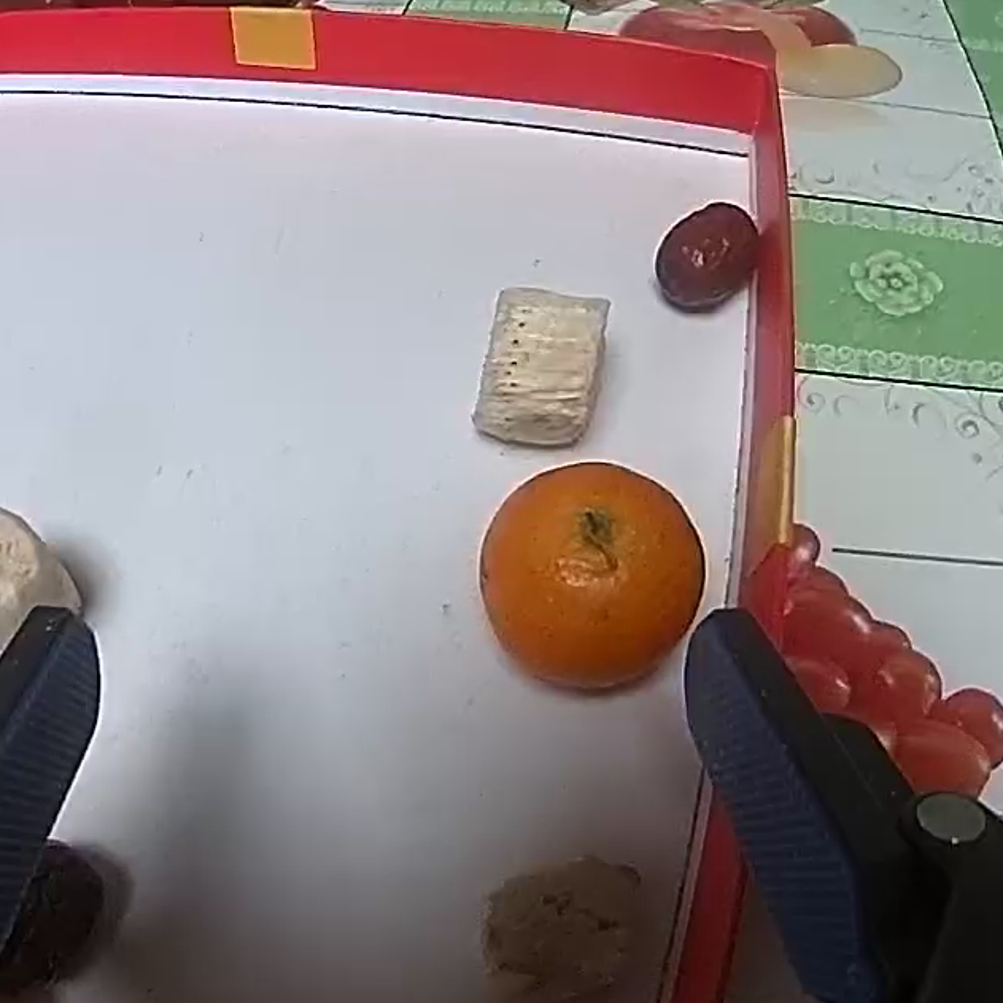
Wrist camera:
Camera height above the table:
15.6 centimeters.
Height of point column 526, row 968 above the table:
1.7 centimeters.
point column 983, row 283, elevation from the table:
0.0 centimeters.
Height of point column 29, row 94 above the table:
1.9 centimeters.
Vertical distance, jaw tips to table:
3.8 centimeters.
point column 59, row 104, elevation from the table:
1.8 centimeters.
